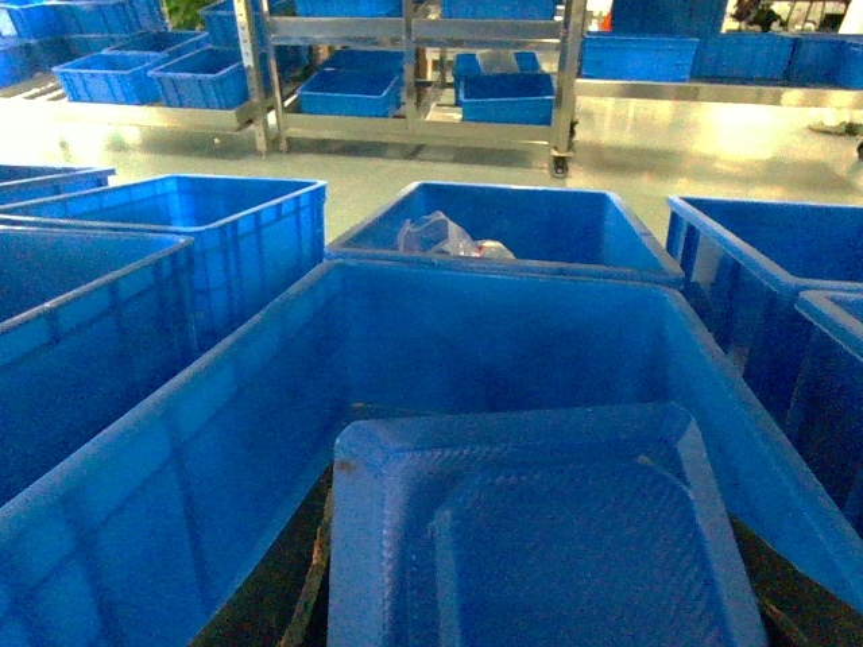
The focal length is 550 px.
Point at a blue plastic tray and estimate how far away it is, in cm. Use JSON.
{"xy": [478, 535], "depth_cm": 6.4}
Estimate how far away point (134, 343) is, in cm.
49.8
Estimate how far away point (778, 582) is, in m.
0.06
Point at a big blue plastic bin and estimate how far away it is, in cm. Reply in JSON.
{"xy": [747, 255], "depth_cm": 55.2}
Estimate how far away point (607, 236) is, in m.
0.82
